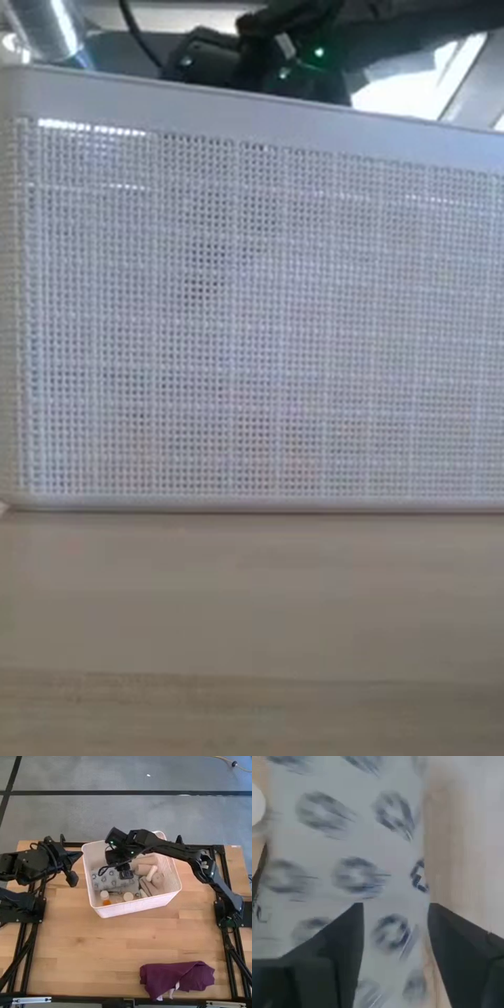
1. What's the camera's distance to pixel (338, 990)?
6.9 cm
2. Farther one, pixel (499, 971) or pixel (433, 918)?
pixel (433, 918)
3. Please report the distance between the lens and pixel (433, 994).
20.3 cm
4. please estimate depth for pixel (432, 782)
25.4 cm
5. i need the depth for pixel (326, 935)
7.3 cm
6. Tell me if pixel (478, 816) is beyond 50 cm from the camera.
no
